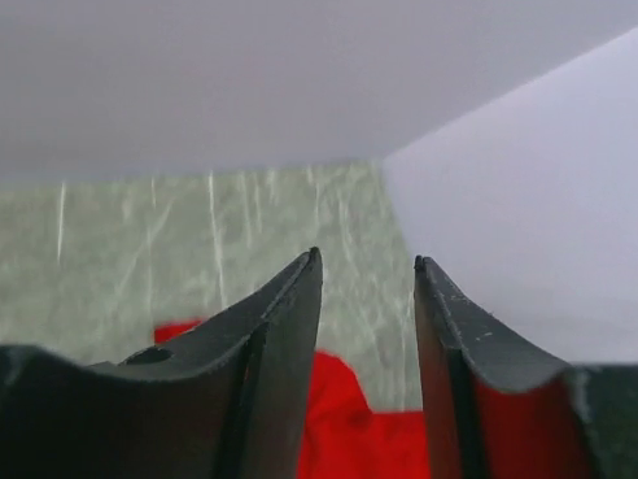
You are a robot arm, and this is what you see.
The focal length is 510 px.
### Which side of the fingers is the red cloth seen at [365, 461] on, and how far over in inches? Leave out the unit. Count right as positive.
-0.6

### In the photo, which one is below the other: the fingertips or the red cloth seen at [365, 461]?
the red cloth seen at [365, 461]

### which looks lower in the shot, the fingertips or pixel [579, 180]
the fingertips

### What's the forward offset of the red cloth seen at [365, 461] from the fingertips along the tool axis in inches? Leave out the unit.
1.6

